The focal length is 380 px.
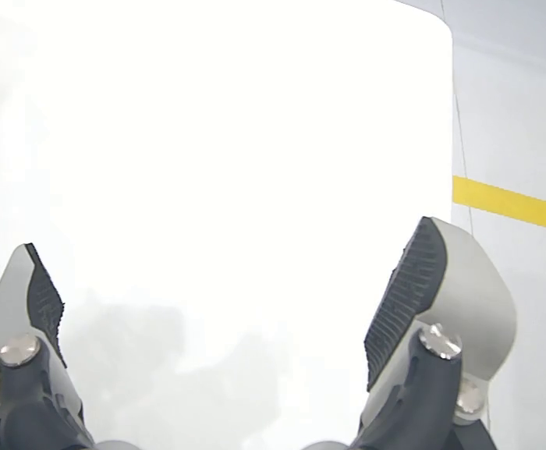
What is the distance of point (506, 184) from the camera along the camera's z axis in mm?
1127

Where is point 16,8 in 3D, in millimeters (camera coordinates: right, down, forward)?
(-230, -192, 303)

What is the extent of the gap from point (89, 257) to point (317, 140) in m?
0.19

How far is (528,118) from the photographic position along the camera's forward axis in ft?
4.22

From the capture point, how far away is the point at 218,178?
27.6cm

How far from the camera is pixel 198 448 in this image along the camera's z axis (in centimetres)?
20.8

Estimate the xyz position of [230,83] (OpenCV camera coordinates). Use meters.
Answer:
(-0.039, -0.117, 0.317)

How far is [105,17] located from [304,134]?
0.694ft

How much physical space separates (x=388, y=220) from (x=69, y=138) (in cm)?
24.6

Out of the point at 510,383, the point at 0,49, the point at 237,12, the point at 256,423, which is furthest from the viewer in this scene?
the point at 510,383

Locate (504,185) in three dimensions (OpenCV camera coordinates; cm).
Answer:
(65.5, -10.2, 112.3)

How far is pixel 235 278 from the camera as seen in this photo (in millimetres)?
249

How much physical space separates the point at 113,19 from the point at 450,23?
148.4 centimetres

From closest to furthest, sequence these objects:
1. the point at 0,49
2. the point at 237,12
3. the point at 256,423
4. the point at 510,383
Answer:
the point at 256,423 < the point at 0,49 < the point at 237,12 < the point at 510,383

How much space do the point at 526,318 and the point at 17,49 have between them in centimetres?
105.3

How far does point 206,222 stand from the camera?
26.0 cm

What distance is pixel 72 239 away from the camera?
236 mm

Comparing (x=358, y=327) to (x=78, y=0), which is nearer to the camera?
(x=358, y=327)

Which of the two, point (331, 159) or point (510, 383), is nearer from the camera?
point (331, 159)

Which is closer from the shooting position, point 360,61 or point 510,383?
point 360,61

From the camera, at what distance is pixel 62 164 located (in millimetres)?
255

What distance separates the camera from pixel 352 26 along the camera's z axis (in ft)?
1.27

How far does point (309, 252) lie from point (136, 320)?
12.2 cm
